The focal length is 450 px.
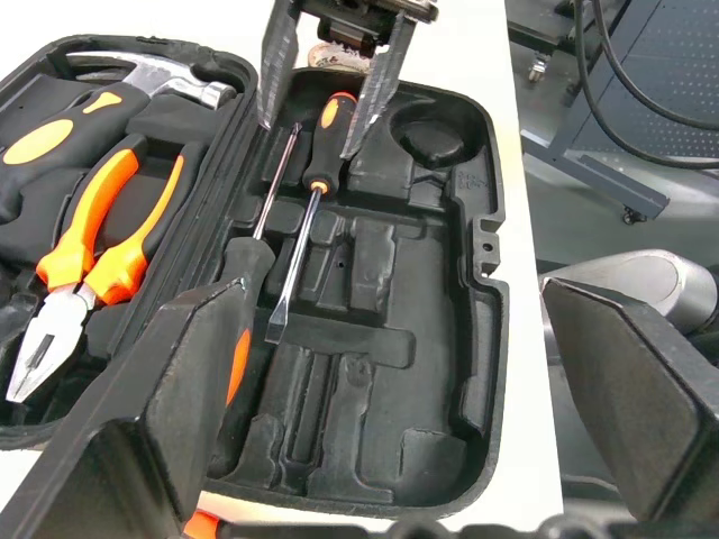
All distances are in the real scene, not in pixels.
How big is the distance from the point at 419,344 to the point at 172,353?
0.154m

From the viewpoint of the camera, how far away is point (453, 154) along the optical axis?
10.46 inches

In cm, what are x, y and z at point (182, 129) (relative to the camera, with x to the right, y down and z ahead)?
(-9.8, -7.8, 24.6)

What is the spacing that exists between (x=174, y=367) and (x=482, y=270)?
0.172m

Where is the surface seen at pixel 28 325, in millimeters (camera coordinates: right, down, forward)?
(-133, 22, 177)

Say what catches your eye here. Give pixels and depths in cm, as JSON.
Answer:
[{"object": "black tool case", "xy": [472, 336], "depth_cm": 19.4}]

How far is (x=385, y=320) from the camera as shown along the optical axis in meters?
0.212

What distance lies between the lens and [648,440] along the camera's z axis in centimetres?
6.7

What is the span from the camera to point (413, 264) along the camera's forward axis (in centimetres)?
23.3

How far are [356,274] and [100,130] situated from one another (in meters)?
0.159

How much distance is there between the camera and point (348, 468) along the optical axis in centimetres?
15.9

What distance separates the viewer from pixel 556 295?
0.100 meters

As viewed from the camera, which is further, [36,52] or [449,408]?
[36,52]

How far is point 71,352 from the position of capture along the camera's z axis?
17.1 centimetres

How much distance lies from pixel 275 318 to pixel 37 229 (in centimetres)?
11.8

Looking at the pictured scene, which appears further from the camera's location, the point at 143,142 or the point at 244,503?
the point at 143,142

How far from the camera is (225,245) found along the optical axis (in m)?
0.211

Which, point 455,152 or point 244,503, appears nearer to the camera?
point 244,503
